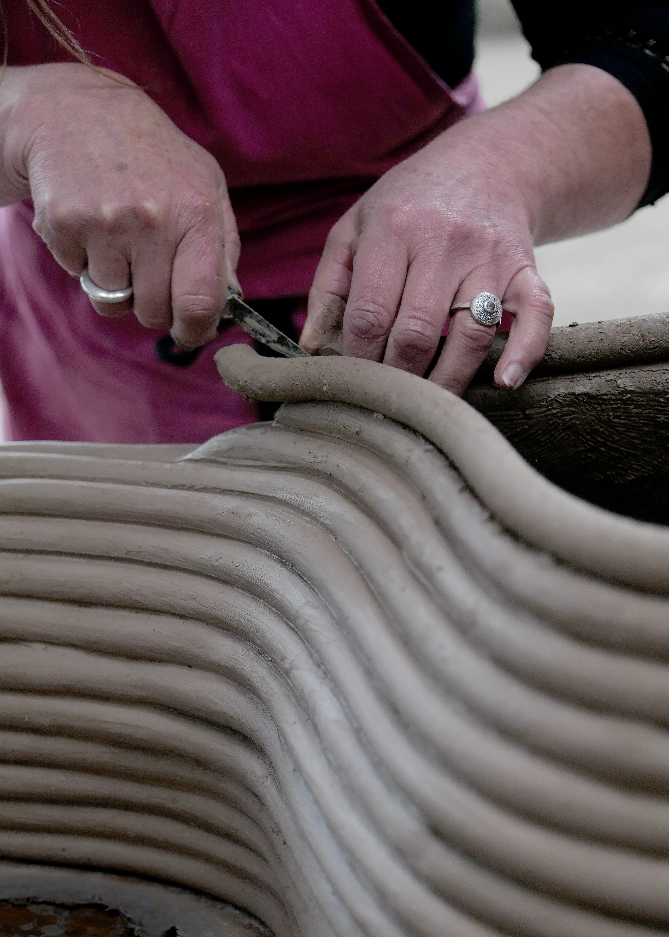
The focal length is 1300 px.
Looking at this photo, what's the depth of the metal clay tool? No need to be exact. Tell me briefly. Estimated at 53cm.
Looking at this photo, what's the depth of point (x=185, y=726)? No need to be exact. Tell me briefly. Estimated at 47cm.
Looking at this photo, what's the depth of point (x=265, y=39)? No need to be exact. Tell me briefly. Estimated at 56cm.
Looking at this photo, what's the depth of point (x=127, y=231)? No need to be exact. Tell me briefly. Estimated at 49cm.
